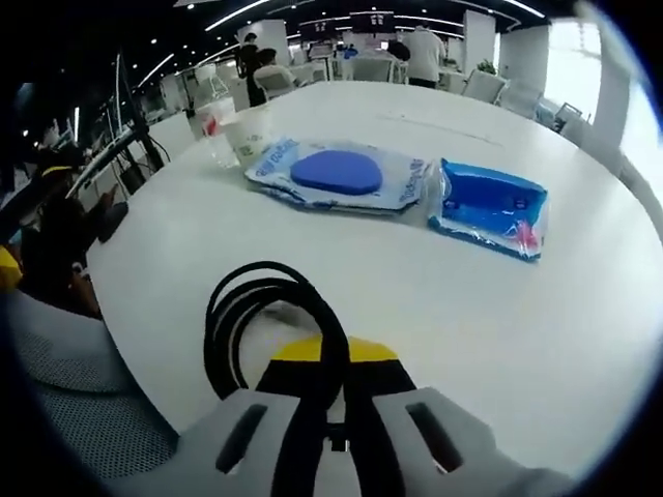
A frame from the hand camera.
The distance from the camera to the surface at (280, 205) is 23.3 centimetres.
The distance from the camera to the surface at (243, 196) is 25.5 centimetres.
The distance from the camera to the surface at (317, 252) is 18.7 centimetres.
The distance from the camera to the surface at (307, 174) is 24.6 centimetres.
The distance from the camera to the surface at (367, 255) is 18.0 centimetres.
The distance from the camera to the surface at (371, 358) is 8.2 centimetres.
